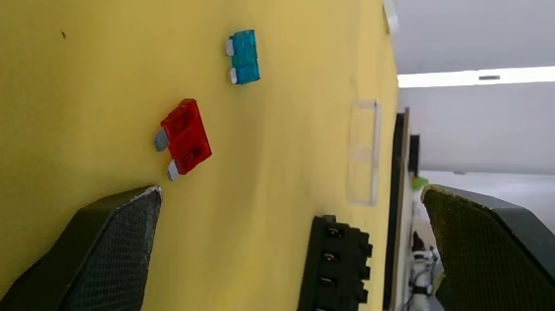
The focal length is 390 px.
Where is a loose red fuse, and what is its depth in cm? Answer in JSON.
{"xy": [183, 136], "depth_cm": 10.5}
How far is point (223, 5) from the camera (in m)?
0.130
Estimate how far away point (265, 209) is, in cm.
16.7
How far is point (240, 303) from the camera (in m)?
0.147
